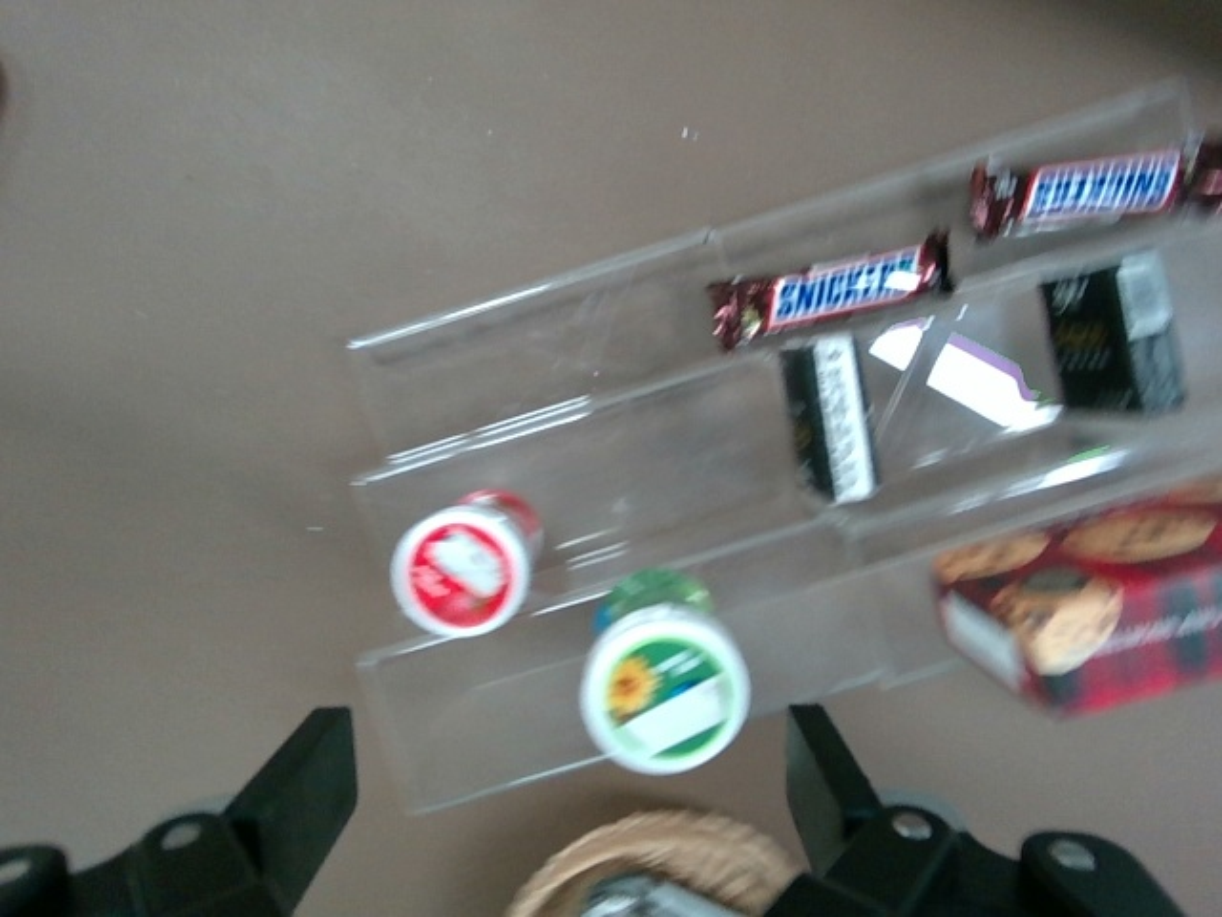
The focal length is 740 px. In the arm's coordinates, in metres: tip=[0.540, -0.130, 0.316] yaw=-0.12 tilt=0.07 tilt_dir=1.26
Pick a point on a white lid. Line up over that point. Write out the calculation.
White lid: pixel (676, 707)
Spot straight below the gripper: (602, 509)
Gap right in the image ≈ 0.029 m
Gap up in the image ≈ -0.039 m
Image right, in the arm's axes = (cos(yaw), sin(yaw)) = (cos(-0.12), sin(-0.12)) = (0.993, -0.120)
Image up, in the arm's axes = (-sin(yaw), cos(yaw)) = (0.120, 0.993)
Move = gap right * image right + gap up * image up = 0.029 * (0.993, -0.120) + (-0.039) * (0.120, 0.993) = (0.024, -0.042) m
Goal = tip + move = (0.540, -0.130) + (0.024, -0.042) = (0.564, -0.172) m
Distance to move = sqrt(0.024^2 + (-0.042)^2) = 0.048 m
Already lined up (within 0.02 m)? 0.048 >= 0.02, so no
